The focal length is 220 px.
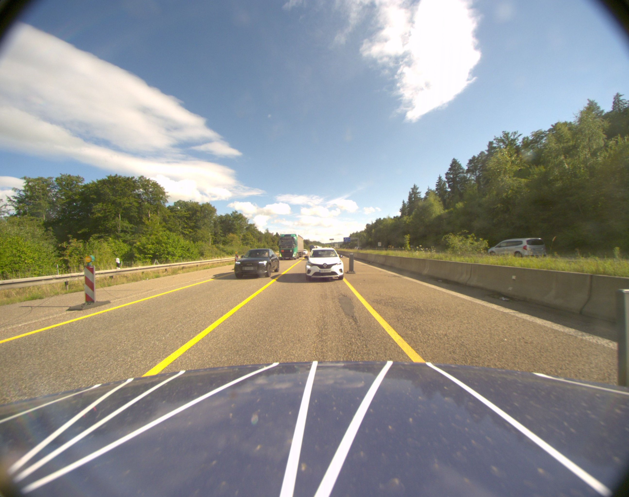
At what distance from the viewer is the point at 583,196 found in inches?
853

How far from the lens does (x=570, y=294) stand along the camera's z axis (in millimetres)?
4862

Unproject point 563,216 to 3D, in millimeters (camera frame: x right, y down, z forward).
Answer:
(26609, -3722, 23737)

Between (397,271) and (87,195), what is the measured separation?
81.8m

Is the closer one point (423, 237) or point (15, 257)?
point (15, 257)

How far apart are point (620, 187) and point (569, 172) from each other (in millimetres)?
4037

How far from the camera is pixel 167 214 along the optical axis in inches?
2780

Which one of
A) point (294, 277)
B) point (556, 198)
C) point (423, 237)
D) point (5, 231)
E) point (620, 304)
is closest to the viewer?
point (620, 304)

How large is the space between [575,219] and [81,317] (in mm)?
42181

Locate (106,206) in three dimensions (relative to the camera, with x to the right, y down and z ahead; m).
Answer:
(-52.93, -11.24, 55.96)

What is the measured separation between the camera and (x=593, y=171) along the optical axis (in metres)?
22.1

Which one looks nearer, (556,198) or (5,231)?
(5,231)

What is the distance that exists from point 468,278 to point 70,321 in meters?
12.2

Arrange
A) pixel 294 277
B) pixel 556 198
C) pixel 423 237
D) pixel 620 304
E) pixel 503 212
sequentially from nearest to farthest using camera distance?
pixel 620 304
pixel 294 277
pixel 556 198
pixel 503 212
pixel 423 237

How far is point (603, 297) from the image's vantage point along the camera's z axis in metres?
4.32

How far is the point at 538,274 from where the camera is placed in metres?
5.81

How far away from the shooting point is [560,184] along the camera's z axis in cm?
2364

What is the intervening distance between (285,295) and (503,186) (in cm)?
3975

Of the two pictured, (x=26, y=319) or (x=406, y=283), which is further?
(x=406, y=283)

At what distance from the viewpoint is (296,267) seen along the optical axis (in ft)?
65.3

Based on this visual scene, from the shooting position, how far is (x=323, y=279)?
11728 millimetres

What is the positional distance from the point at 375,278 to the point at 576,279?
7.12 meters

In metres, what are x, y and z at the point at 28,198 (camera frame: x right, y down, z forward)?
(-78.30, -14.33, 60.26)
